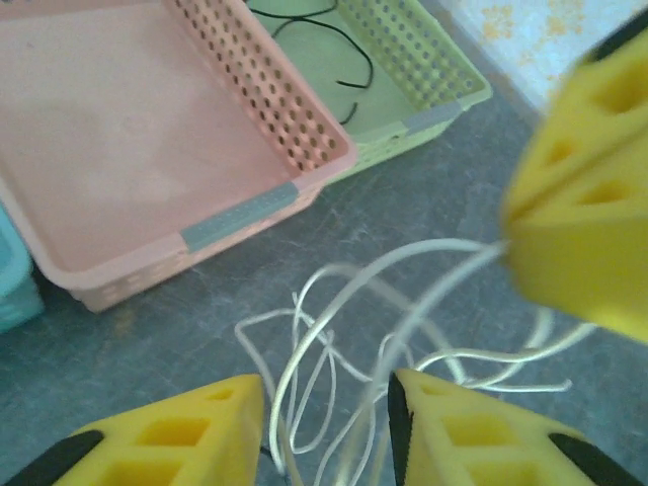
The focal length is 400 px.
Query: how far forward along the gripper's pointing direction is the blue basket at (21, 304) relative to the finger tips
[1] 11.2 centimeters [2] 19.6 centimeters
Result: [1]
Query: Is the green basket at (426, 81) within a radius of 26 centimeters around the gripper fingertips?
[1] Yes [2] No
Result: [2]
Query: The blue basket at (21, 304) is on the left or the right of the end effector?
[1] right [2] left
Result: [2]
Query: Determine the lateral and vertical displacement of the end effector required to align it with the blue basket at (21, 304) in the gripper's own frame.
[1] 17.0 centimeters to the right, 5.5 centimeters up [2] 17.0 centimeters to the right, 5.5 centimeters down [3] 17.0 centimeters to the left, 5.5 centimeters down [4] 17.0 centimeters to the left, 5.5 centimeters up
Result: [3]
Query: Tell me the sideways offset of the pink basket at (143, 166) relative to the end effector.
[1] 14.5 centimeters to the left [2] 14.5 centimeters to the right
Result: [1]
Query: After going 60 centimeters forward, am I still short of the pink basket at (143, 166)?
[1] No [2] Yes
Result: [1]
